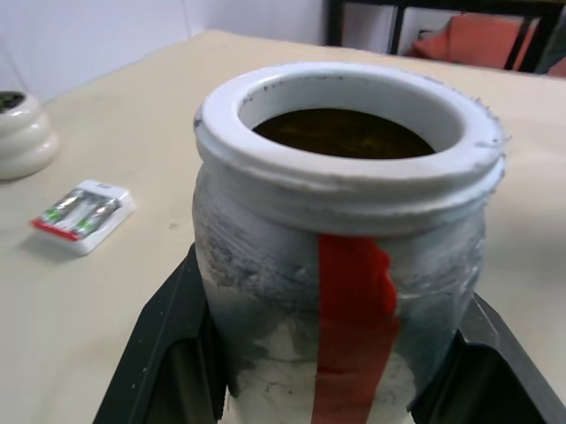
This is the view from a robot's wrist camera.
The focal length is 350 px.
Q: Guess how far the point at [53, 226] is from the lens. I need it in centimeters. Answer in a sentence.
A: In this image, the depth of the point at [53, 226] is roughly 28.2 centimeters.
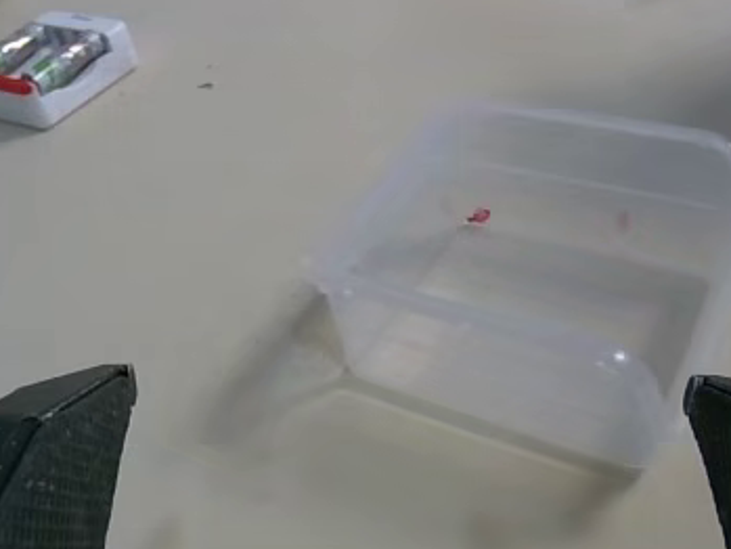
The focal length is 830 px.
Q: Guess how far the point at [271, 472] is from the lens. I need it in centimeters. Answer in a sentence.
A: In this image, the depth of the point at [271, 472] is roughly 23.3 centimeters.
